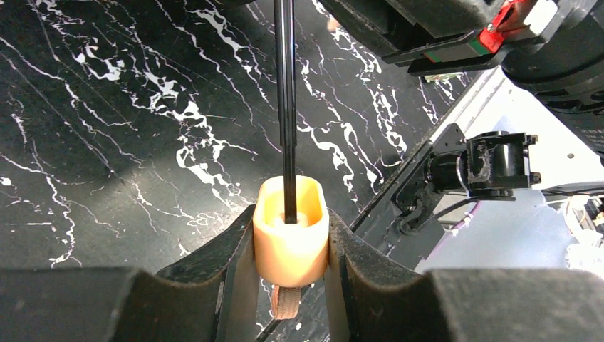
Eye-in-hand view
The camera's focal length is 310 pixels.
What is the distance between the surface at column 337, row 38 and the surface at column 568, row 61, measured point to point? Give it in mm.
about 362 mm

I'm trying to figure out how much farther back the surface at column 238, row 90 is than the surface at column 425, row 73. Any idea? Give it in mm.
about 234 mm

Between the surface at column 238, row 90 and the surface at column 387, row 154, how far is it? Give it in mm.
about 239 mm

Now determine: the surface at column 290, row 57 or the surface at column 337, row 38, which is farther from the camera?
the surface at column 337, row 38

